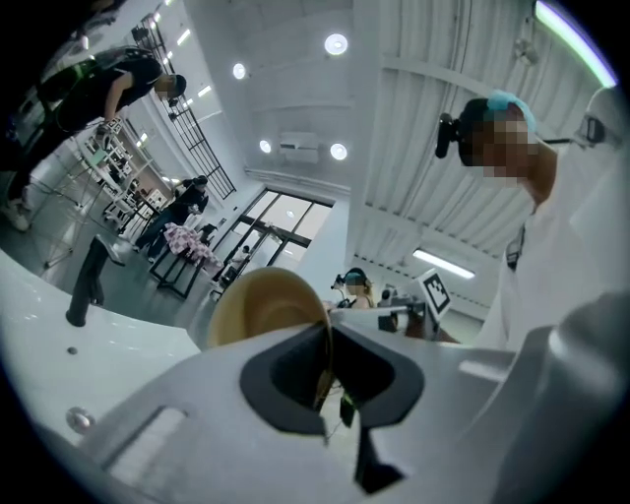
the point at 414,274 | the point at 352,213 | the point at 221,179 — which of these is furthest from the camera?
the point at 221,179

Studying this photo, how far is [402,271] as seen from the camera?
357.7 centimetres

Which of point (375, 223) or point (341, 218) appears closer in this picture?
point (375, 223)

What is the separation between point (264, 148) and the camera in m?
4.882

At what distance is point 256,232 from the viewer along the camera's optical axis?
17.020ft

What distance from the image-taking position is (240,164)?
570.4 cm

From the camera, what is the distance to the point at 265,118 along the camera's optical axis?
4.299 m

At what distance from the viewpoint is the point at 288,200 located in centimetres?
591.7

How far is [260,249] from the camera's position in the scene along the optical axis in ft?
16.068

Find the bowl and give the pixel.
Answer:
(264, 306)

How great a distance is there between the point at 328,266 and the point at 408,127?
134.92 inches

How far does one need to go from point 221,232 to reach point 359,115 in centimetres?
565.2

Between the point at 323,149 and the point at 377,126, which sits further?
the point at 323,149

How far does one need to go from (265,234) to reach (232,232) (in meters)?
1.418

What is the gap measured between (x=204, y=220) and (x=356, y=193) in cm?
586.2

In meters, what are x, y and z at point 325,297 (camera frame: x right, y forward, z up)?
(0.067, 3.613, -1.230)

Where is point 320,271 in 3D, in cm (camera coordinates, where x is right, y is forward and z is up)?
(-6.0, 397.0, -60.6)

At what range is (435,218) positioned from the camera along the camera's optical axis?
6.255ft
